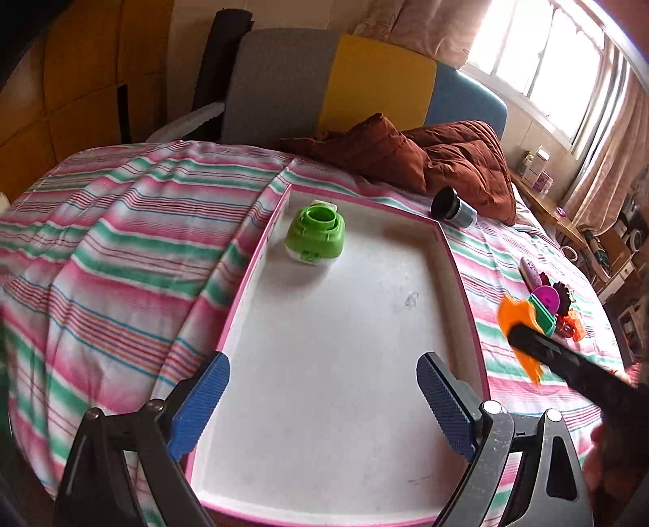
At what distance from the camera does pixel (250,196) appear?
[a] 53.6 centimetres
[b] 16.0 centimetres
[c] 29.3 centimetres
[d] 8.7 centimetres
c

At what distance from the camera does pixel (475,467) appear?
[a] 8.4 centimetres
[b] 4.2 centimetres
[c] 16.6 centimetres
b

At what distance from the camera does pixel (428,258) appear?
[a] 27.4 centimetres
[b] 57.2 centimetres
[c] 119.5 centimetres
a

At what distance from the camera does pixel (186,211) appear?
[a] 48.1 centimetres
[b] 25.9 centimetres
b

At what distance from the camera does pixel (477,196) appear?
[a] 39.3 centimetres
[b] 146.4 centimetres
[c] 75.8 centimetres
a

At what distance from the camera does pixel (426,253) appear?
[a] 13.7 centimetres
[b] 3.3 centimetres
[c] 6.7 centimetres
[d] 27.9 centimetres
d

